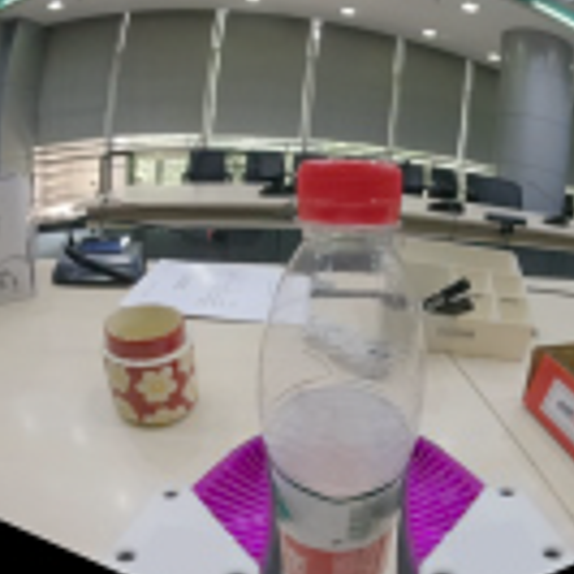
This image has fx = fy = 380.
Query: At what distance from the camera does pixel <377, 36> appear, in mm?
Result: About 4499 millimetres
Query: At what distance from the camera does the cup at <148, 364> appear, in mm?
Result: About 296 millimetres
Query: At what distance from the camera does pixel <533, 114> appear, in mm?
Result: About 3283 millimetres
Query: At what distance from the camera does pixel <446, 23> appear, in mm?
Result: About 3603 millimetres
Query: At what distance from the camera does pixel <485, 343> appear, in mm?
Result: About 453 millimetres
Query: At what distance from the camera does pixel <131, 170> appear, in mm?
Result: About 4711 millimetres
